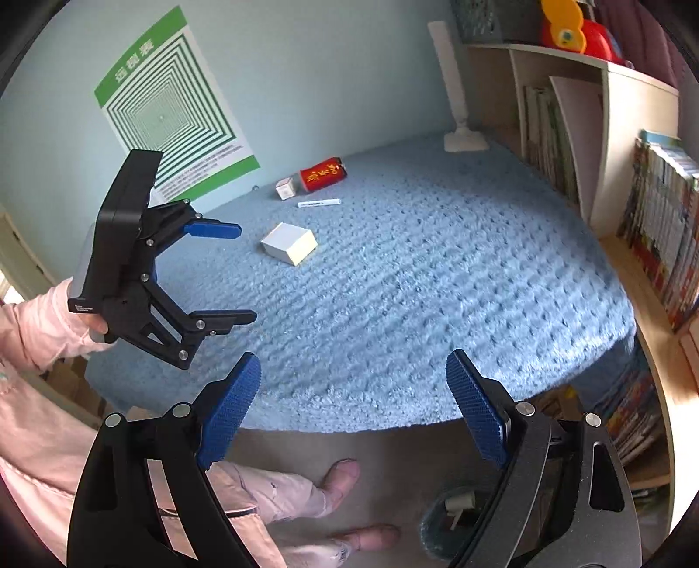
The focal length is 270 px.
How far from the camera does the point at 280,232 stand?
496 mm

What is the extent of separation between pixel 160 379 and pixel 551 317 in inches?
25.02

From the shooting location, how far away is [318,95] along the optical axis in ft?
2.02

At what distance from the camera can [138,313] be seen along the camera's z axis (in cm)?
14.4

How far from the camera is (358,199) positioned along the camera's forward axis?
0.55 metres

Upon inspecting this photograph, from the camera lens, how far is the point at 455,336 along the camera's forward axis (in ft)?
0.93

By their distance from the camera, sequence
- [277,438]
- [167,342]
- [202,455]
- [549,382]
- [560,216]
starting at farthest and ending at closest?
[277,438] → [560,216] → [549,382] → [167,342] → [202,455]

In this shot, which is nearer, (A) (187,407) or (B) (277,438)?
(A) (187,407)

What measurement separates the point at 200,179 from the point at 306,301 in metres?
0.74

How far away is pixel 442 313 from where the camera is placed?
30.9 cm

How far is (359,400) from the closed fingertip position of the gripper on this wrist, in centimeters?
17.9

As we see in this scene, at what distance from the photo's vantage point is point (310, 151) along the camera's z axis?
74.8 cm

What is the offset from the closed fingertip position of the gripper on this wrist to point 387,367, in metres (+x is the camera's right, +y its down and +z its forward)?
(0.037, 0.055, 0.160)

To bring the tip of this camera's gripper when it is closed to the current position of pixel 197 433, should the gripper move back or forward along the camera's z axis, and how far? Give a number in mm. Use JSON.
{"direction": "back", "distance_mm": 64}

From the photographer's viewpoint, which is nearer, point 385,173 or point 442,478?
point 385,173

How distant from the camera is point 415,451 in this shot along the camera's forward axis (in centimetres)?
81.6

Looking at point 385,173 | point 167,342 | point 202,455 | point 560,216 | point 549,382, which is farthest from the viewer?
point 385,173

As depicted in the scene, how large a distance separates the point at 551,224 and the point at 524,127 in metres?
0.25

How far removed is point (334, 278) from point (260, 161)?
1.946ft

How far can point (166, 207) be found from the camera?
0.20 metres

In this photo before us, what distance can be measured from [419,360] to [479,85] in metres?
0.74

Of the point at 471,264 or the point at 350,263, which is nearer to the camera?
the point at 471,264

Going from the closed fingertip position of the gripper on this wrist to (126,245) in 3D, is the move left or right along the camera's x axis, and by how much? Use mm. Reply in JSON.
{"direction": "left", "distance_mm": 129}

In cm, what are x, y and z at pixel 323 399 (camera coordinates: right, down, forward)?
(-3.5, 13.3, 29.3)

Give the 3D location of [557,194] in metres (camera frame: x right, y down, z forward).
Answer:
(0.370, -0.164, 0.359)

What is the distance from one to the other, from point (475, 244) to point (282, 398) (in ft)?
1.11

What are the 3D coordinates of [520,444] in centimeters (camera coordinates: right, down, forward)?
(4.8, 4.6, 5.6)
